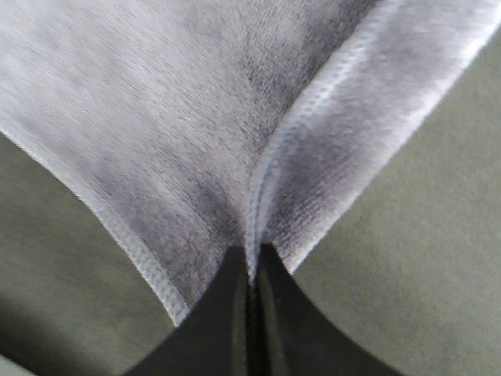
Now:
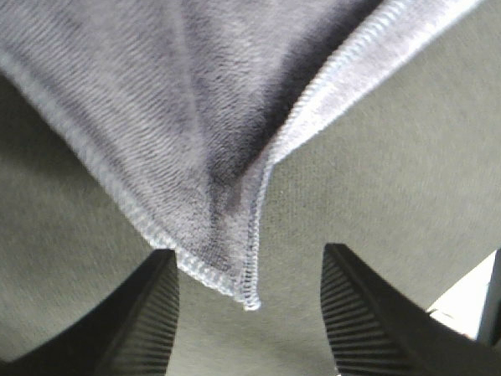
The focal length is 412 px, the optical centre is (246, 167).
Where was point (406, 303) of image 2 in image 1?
on the gripper
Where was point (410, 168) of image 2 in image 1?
out of view
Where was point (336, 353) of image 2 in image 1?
on the gripper
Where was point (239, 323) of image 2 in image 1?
out of view
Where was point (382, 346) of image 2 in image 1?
on the gripper
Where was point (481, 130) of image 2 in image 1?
out of view
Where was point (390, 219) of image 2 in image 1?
out of view
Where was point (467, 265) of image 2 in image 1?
out of view
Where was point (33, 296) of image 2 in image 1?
out of view
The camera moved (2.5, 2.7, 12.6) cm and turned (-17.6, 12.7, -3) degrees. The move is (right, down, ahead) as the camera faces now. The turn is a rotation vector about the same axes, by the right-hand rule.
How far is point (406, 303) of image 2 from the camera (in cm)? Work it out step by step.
Same point in image 1: it moves with the camera, so can't triangulate
Depth by eye ≈ 8.6 cm
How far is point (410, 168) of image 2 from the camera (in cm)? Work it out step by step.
Same point in image 1: out of view, so can't triangulate
Depth by eye ≈ 17.2 cm
